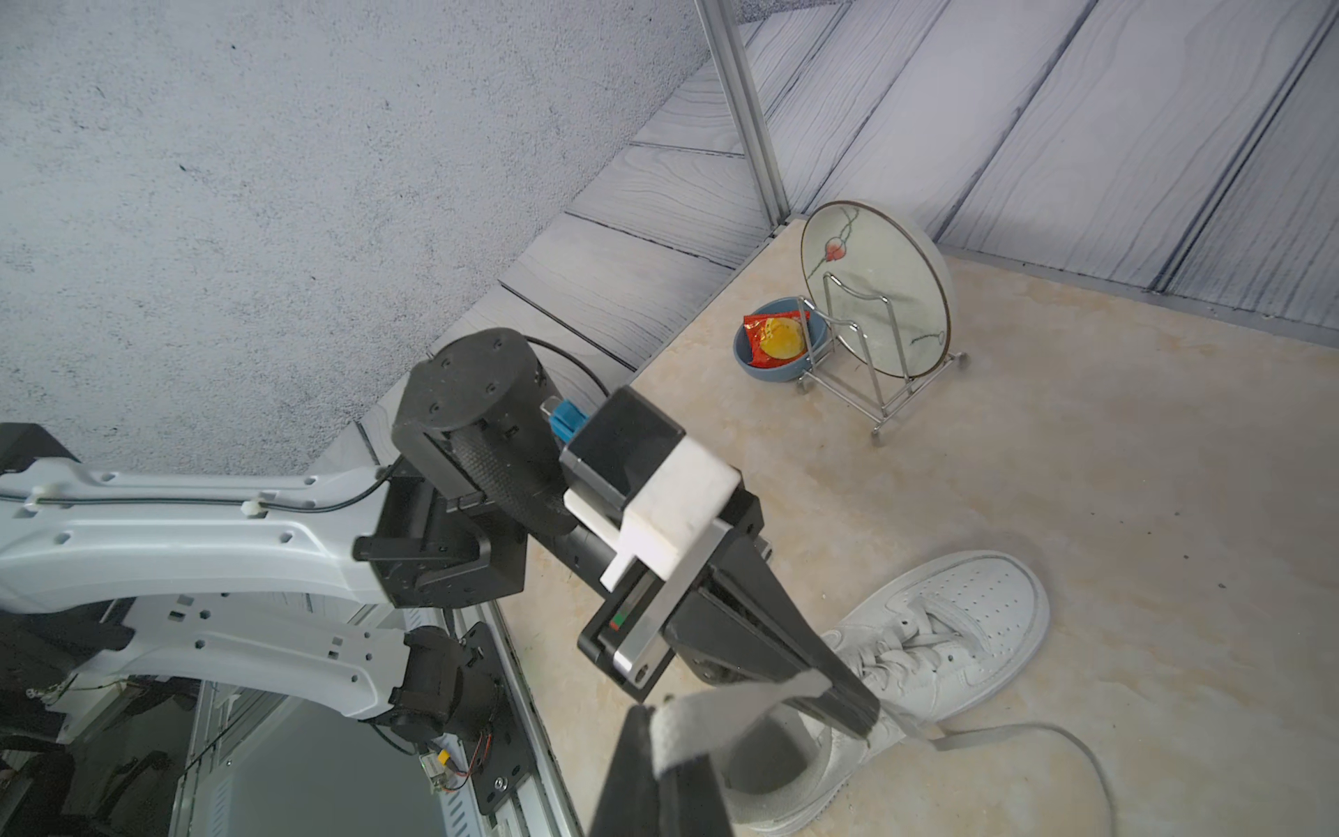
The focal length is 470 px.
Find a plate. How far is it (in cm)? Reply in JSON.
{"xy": [862, 245], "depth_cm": 42.0}
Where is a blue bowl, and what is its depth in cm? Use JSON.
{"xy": [783, 373], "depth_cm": 55.8}
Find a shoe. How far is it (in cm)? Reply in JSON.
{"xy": [941, 637], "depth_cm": 31.6}
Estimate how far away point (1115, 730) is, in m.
0.307
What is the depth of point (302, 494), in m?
0.248
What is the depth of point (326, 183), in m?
0.496
